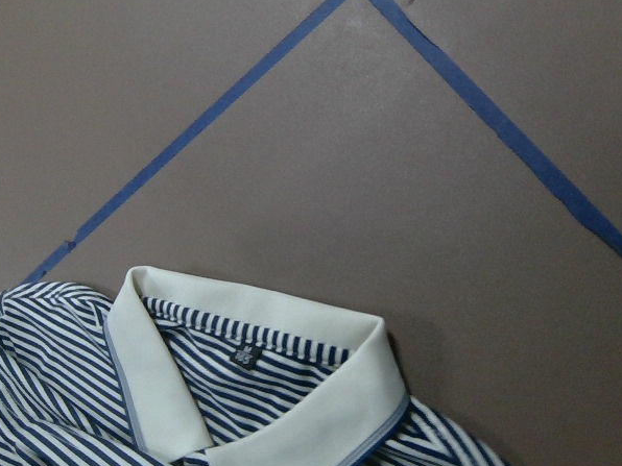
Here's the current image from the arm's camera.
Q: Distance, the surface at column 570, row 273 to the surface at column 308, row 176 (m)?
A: roughly 0.146 m
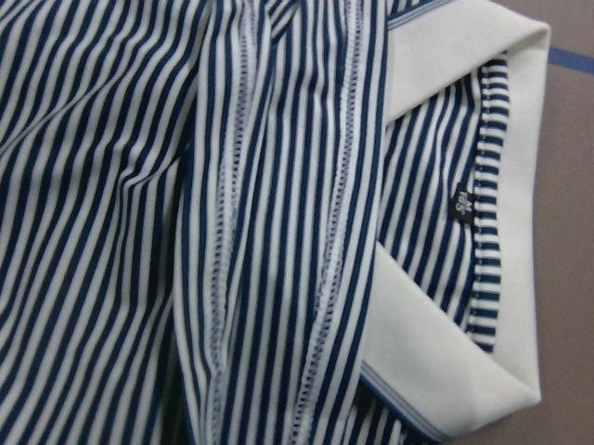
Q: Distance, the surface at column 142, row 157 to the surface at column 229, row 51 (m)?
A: roughly 0.056 m
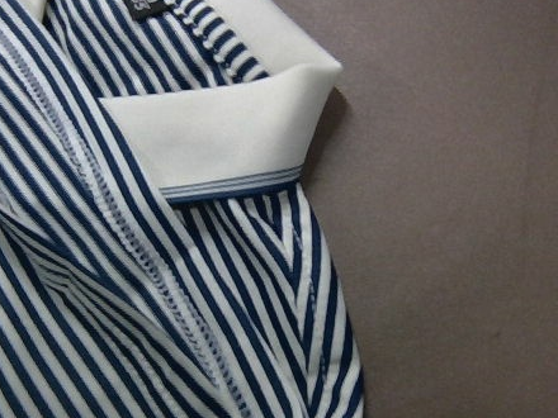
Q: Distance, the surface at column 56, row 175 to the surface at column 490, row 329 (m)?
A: roughly 0.152 m
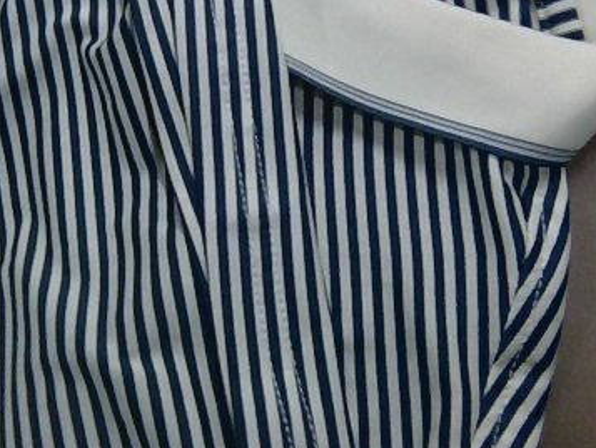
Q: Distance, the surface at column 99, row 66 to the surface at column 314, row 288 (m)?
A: roughly 0.105 m
